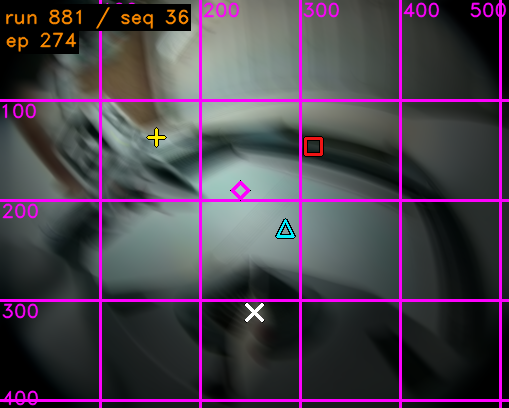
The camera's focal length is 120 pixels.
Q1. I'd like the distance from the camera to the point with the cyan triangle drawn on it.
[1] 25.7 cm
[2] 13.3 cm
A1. [1]

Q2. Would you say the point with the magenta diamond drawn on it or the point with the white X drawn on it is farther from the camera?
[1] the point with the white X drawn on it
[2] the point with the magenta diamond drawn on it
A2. [2]

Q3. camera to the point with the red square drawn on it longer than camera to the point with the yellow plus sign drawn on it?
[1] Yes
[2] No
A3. [2]

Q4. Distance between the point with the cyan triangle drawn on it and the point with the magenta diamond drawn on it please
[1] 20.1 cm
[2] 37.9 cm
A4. [1]

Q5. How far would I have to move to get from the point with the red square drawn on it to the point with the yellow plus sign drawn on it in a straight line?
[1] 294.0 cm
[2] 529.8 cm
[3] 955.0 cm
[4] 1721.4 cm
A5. [1]

